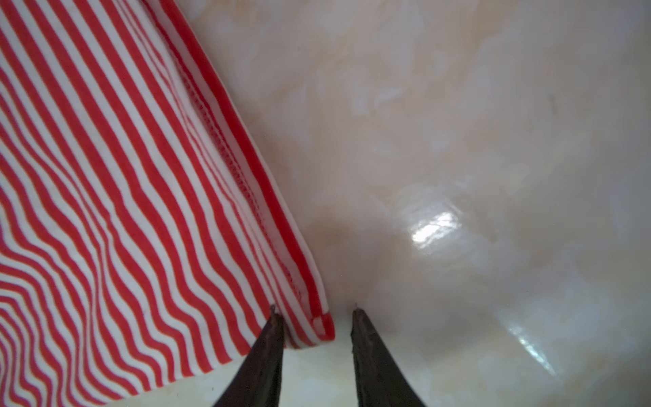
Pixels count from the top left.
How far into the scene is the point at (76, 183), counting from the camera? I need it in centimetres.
The distance between the lens and the point at (76, 183) is 9.9 centimetres.
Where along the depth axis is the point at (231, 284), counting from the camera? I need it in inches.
The estimated depth of the point at (231, 284) from the camera is 3.9 inches.
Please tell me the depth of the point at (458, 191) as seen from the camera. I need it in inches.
The camera sees the point at (458, 191) at a depth of 3.2 inches.
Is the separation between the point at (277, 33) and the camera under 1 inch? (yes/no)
no
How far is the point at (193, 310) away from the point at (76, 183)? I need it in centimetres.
The real-world distance between the point at (193, 310) and the point at (76, 183) is approximately 7.3 centimetres.
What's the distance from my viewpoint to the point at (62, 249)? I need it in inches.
The distance between the lens and the point at (62, 249) is 4.2 inches.
